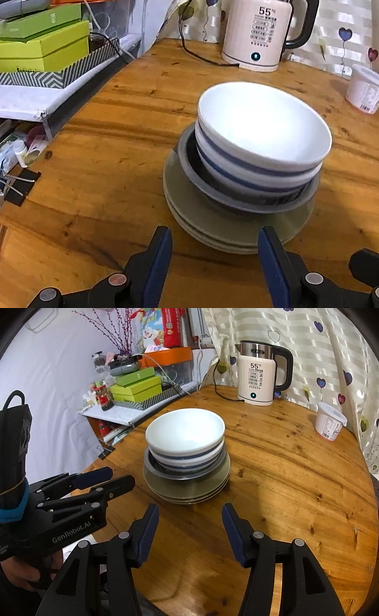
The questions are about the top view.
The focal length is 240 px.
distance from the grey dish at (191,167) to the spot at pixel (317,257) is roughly 153 mm
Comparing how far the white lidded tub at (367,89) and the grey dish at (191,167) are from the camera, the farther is the white lidded tub.
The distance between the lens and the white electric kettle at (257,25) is 456 mm.
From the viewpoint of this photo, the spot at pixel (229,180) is 168 mm away.
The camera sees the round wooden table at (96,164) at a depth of 272 mm.
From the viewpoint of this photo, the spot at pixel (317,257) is 196 mm away.
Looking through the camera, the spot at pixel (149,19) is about 687 mm away.
